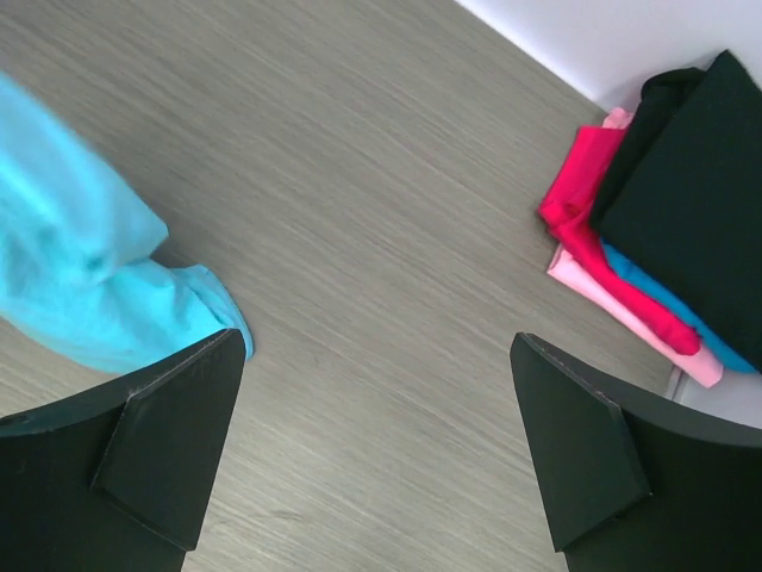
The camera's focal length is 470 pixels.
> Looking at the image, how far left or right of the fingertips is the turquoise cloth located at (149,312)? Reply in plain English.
Taken left-right from the claw, the turquoise cloth located at (149,312) is located 16.9 cm to the left.
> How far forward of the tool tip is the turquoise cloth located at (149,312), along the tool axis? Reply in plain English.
To be level with the turquoise cloth located at (149,312), the gripper must still advance 12.1 cm.
